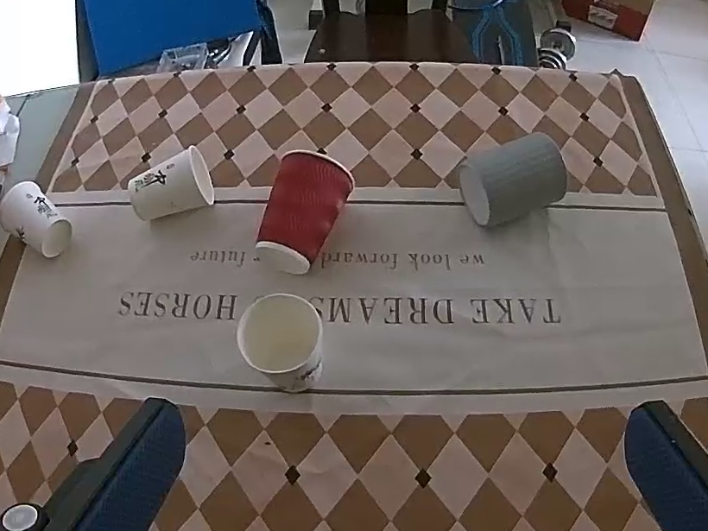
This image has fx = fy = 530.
If this photo were flipped horizontally, left to right, would the white printed cup at x=26, y=212 be on the right or left side of the grey cup at x=510, y=181?
Right
Relative to the white printed cup at x=26, y=212, is the camera's pointing error a leftward one?
No
For someone looking through this camera's viewfinder, is the grey cup at x=510, y=181 on their right or left?
Right
